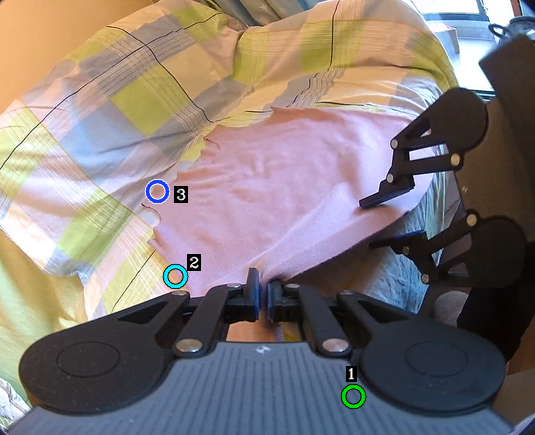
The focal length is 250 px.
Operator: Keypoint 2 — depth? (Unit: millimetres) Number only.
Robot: 305
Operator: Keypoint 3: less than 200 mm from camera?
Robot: no
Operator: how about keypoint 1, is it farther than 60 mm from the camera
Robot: no
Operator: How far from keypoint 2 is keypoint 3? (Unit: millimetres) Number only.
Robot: 273
